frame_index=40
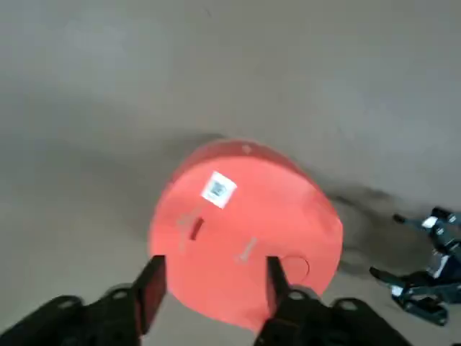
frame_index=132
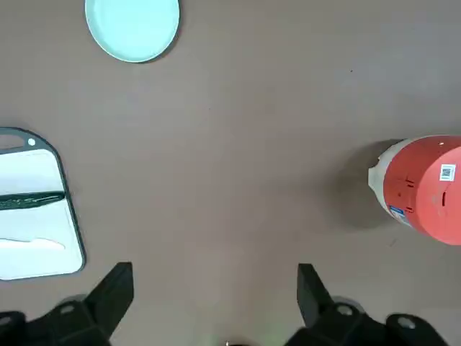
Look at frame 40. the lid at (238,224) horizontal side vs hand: right
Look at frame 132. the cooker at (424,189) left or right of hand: right
